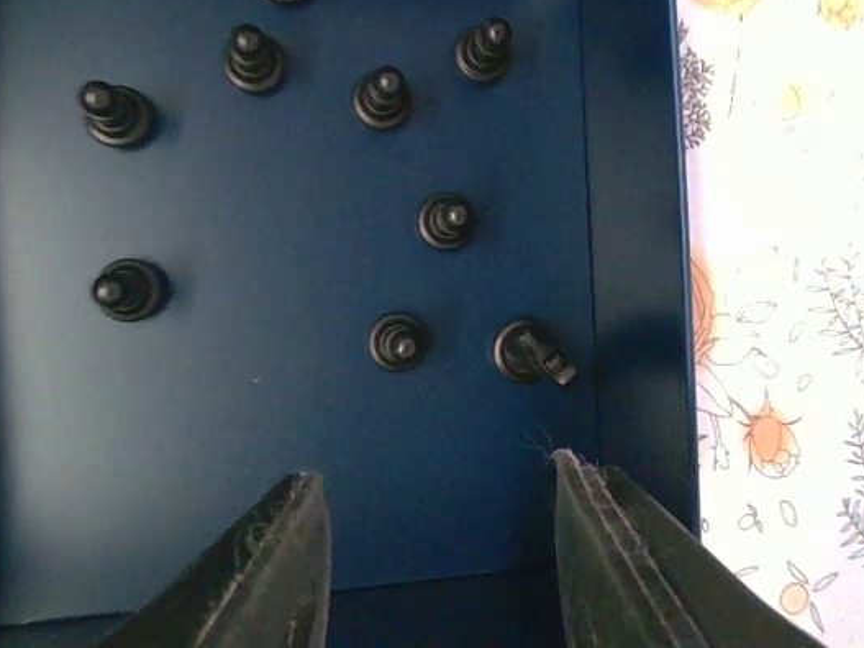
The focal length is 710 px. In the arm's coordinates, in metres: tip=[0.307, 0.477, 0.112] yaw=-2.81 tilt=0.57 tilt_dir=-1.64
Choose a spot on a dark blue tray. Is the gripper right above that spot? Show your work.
Dark blue tray: pixel (238, 419)
Where the gripper would land: (379, 415)
Gap right in the picture ~ -0.036 m
Gap up in the picture ~ 0.000 m
Picture right, in the arm's axes = (cos(yaw), sin(yaw)) = (cos(-2.81), sin(-2.81)) = (-0.946, -0.326)
Picture up, in the arm's axes = (-sin(yaw), cos(yaw)) = (0.326, -0.946)
Move = gap right * picture right + gap up * picture up = -0.036 * (-0.946, -0.326) + 0.000 * (0.326, -0.946) = (0.034, 0.012) m
Goal = tip + move = (0.307, 0.477) + (0.034, 0.012) = (0.341, 0.489) m
Length of the move = sqrt(0.034**2 + 0.012**2) = 0.036 m
Lined up (within 0.02 m)? 0.036 >= 0.02, so no
